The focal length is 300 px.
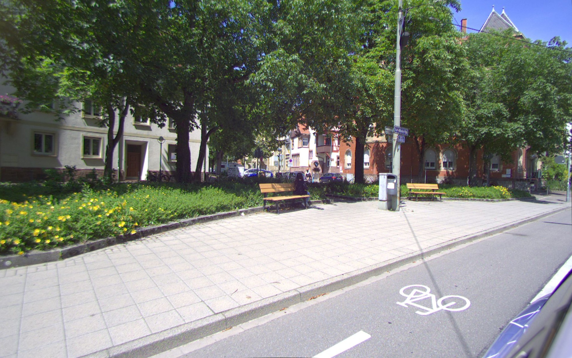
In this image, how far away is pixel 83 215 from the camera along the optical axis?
4.81 meters

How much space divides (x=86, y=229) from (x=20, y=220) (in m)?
0.80

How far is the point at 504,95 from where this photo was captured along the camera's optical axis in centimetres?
1929

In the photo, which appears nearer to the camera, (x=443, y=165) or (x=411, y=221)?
(x=411, y=221)

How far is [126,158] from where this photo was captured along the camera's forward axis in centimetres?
2575

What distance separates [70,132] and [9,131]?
3.53 m

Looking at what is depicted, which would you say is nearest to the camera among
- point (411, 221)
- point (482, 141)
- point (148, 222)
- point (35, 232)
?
point (35, 232)

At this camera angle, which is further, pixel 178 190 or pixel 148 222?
pixel 178 190

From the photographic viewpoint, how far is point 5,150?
62.5ft

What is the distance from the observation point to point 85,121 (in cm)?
2273

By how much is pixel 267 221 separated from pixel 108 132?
1762cm

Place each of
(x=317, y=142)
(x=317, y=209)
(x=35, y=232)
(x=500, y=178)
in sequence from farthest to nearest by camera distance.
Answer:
(x=317, y=142)
(x=500, y=178)
(x=317, y=209)
(x=35, y=232)

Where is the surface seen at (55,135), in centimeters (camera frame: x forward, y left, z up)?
(2127, 1628, 279)

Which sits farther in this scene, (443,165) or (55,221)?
(443,165)

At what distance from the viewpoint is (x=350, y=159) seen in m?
42.7

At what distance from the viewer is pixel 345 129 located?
1865cm

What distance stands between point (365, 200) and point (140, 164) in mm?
21198

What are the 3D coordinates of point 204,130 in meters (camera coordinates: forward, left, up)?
(29.53, 7.77, 4.36)

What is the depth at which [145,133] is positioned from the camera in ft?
85.7

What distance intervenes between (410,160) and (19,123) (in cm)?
3665

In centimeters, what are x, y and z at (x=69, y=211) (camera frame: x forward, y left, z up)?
(471, 338, -55)

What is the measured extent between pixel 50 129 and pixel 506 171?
43.6 meters

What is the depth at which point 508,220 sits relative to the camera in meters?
9.61
